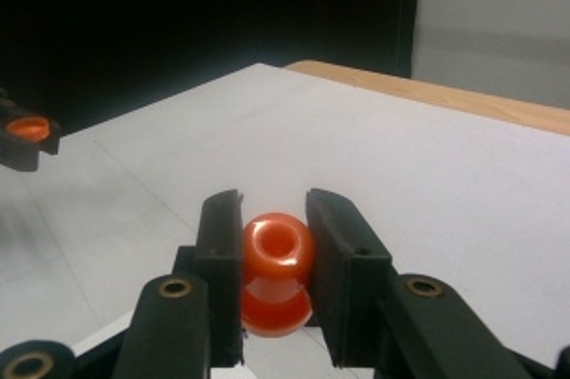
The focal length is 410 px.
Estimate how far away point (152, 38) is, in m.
0.77
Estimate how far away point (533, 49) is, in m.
1.43
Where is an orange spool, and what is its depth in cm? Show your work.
Location: (279, 245)
Edge pixels: (276, 335), (280, 214)
Span in the image = sqrt((280 - 276)**2 + (335 - 214)**2) = 121 px
Real span ~ 2.9 cm
Distance = focal length * real span / span in the image = 410 * 2.9 / 121 = 9.8 cm
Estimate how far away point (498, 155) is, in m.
0.33
